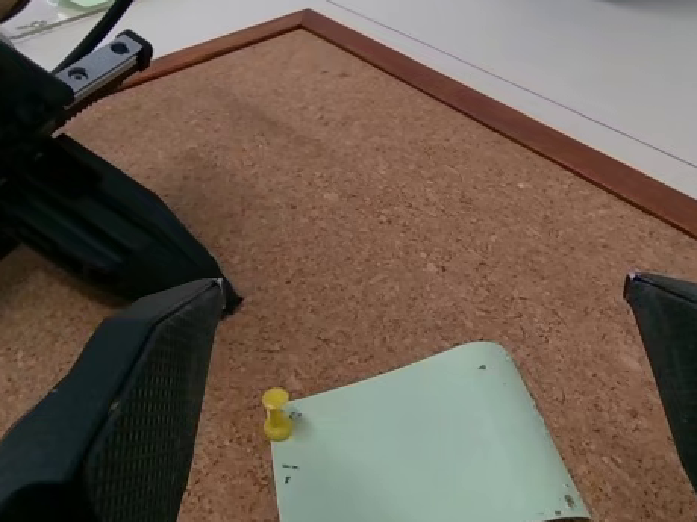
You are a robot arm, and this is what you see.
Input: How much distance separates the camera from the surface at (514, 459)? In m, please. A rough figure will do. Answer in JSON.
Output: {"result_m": 0.15}
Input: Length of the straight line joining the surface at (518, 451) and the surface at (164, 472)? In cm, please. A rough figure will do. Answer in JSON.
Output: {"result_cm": 10}
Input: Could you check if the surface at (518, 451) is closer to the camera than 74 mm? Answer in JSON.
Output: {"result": false}
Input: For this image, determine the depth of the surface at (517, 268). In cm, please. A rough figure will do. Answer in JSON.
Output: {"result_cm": 20}
